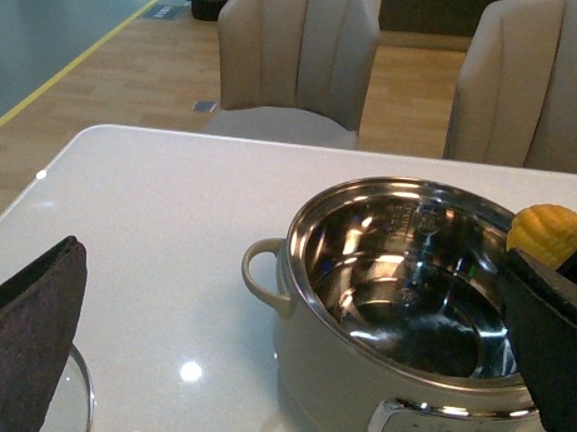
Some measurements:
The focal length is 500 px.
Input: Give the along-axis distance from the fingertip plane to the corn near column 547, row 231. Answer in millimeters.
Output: around 170 mm
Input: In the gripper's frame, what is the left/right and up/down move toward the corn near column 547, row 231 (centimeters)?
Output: right: 18.2 cm; down: 12.8 cm
